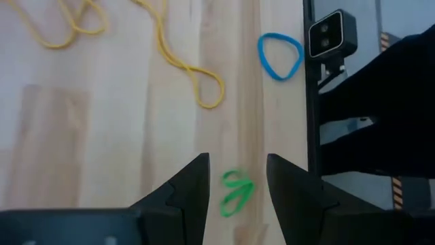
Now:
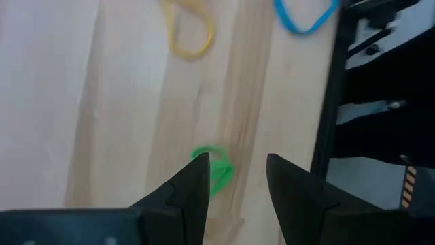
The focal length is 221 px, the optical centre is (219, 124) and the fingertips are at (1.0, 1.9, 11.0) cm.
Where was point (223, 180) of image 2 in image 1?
[247, 194]
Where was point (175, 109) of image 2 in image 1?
[205, 146]
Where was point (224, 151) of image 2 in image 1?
[243, 172]
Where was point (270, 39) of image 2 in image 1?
[262, 86]
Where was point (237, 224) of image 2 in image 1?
[263, 229]
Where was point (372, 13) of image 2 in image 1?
[327, 61]
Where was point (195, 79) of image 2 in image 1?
[216, 122]
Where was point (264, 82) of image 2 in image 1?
[263, 118]
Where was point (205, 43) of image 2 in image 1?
[220, 97]
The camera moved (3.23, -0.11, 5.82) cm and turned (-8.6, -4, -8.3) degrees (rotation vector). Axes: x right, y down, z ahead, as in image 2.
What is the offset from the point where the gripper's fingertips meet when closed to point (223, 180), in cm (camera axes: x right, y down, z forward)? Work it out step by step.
In image 1: (247, 194)
Lens distortion: small
With the camera's turn undone = (247, 194) rotated by (8.6, 4, 8.3) degrees = (254, 164)
Parallax in x = 254 - 223 = 31 px
Pixels from centre = 254 - 219 = 35 px
Depth = (focal length · move right - pixels from centre · move ahead) / parallax = (221 · 3.23 - 35 · 5.82) / 31 = (713.83 - 203.7) / 31 = 510.13 / 31 = 16.5 cm
Right of the camera = (x - centre x) · depth / focal length = (223 - 219) · 16.5 / 221 = 0.3 cm
Down from the camera = (y - centre y) · depth / focal length = (180 - 124) · 16.5 / 221 = 4.2 cm
From the fingertips = (right, down, depth) - fingertips = (0.3, 4.2, 16.5) - (1.0, 1.9, 11.0) = (-0.7, 2.3, 5.5) cm
Would closing now pinch that exact spot? no
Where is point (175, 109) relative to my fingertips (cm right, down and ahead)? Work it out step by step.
In image 1: (205, 146)
Lens distortion: small
With the camera's turn undone = (205, 146) rotated by (8.6, 4, 8.3) degrees = (220, 112)
Parallax in x = 220 - 175 = 45 px
Pixels from centre = 220 - 219 = 1 px
Depth = (focal length · move right - pixels from centre · move ahead) / parallax = (221 · 3.23 - 1 · 5.82) / 45 = (713.83 - 5.82) / 45 = 708.01 / 45 = 15.7 cm
Right of the camera = (x - centre x) · depth / focal length = (175 - 219) · 15.7 / 221 = -3.1 cm
Down from the camera = (y - centre y) · depth / focal length = (109 - 124) · 15.7 / 221 = -1.1 cm
From the fingertips = (right, down, depth) - fingertips = (-3.1, -1.1, 15.7) - (1.0, 1.9, 11.0) = (-4.1, -3.0, 4.7) cm
Would closing now pinch that exact spot? no
